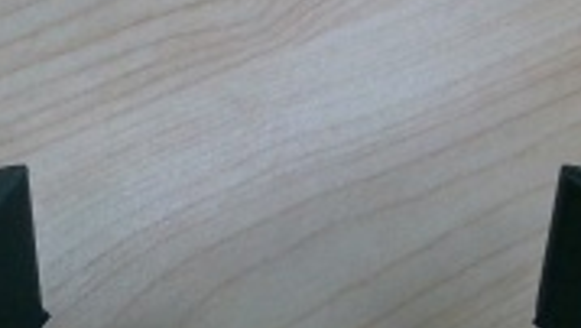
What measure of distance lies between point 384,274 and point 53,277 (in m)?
0.056

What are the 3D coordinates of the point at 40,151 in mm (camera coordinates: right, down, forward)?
(-47, -2, 128)

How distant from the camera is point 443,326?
4.59 inches

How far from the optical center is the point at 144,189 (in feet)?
0.410

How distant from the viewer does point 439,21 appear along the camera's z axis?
15.0 cm

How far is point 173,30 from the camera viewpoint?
144mm

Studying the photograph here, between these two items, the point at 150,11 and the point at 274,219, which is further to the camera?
the point at 150,11

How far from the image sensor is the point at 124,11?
0.146m

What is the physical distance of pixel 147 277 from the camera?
117 millimetres

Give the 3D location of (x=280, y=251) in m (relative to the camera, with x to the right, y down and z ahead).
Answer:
(-0.002, 0.015, 0.121)

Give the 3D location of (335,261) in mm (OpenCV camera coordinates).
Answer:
(8, 17, 121)

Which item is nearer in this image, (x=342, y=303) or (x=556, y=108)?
(x=342, y=303)

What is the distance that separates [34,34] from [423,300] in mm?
92

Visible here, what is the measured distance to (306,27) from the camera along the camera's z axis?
5.79 inches

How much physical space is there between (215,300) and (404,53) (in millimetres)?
64

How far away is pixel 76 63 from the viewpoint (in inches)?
5.45

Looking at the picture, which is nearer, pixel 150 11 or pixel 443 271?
pixel 443 271

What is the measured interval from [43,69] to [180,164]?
0.035 meters

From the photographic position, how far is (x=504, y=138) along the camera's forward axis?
13.6 centimetres

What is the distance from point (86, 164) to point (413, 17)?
7.4cm

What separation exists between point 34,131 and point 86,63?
0.018 meters
